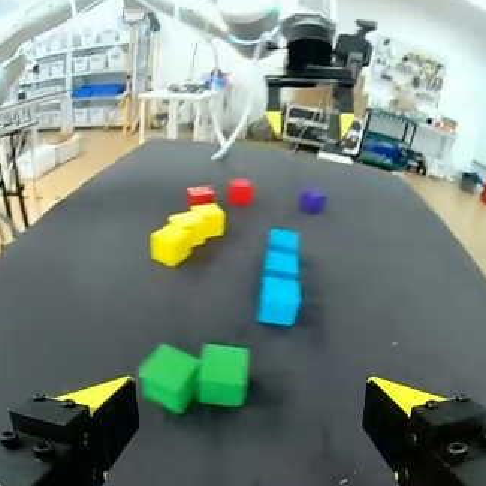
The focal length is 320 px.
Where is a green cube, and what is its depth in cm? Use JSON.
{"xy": [225, 365], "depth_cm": 19.9}
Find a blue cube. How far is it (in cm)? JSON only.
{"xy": [280, 296], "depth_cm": 26.6}
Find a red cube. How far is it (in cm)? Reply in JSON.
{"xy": [241, 189], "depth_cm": 45.7}
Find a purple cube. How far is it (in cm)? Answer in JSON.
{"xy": [314, 199], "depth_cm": 46.7}
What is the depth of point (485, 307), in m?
0.341
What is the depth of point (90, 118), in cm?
381.4
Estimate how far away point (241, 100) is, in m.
3.838
